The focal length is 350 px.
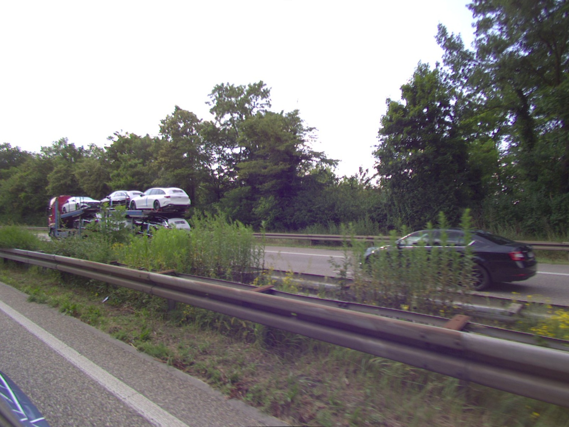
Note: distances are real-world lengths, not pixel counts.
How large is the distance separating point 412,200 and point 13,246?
58.7 ft

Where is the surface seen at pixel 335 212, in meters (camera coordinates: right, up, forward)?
(3.44, 0.05, 23.69)

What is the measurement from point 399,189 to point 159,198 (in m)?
14.2

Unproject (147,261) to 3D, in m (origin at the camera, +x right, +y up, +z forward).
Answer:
(-3.13, -1.06, 8.16)

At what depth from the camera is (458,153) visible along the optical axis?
19.1 metres

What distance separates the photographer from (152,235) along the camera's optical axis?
6.75 meters

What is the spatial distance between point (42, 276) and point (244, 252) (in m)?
6.19

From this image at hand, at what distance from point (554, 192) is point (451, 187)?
5464 mm

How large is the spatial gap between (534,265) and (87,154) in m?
68.9

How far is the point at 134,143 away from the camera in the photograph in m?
49.5

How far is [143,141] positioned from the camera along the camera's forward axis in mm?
45518

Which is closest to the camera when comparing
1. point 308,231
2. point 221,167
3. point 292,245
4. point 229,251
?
point 229,251

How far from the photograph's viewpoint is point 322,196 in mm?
26572

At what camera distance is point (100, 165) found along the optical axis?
152 feet

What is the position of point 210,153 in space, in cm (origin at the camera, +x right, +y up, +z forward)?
(-660, 519, 3180)

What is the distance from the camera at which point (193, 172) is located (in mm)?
32546

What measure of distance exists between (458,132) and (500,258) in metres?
15.0

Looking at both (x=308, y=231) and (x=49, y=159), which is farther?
(x=49, y=159)

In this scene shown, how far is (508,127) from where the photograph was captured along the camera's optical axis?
1157 inches

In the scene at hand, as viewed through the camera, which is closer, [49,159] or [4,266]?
[4,266]

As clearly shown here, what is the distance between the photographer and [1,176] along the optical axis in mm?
76138

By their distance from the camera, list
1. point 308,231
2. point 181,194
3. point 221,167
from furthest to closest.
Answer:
point 221,167 > point 308,231 > point 181,194

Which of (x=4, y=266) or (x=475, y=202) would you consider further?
(x=475, y=202)
